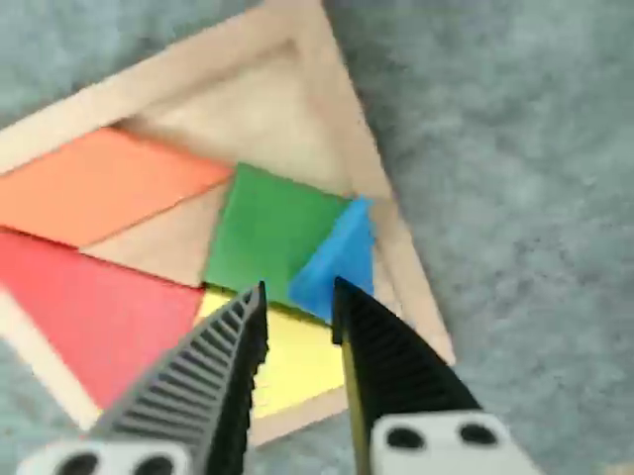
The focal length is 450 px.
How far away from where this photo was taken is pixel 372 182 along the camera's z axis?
0.411 ft

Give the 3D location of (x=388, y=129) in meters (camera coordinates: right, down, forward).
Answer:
(0.023, -0.029, 0.127)

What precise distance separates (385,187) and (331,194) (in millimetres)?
16

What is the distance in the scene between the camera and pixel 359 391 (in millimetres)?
89

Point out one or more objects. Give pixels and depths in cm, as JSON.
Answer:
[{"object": "wooden tray", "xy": [357, 139], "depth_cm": 12.0}, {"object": "blue triangle", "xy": [342, 248], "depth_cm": 12.7}, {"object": "green square", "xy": [268, 223], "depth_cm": 12.9}]

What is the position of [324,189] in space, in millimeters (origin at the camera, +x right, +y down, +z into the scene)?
(5, -12, 130)

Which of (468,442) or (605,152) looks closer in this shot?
(468,442)

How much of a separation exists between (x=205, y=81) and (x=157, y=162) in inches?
0.99

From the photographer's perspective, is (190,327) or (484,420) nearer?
(484,420)

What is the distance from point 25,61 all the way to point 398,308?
0.128 m

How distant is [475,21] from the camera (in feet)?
0.382

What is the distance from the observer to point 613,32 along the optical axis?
117mm

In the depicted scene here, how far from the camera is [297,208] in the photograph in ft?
0.422

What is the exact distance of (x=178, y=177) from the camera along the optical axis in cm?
12.4

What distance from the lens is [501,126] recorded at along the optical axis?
0.126m

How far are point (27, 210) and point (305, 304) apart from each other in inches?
3.27

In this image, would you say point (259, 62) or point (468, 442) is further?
point (259, 62)

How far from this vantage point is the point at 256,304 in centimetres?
11.3
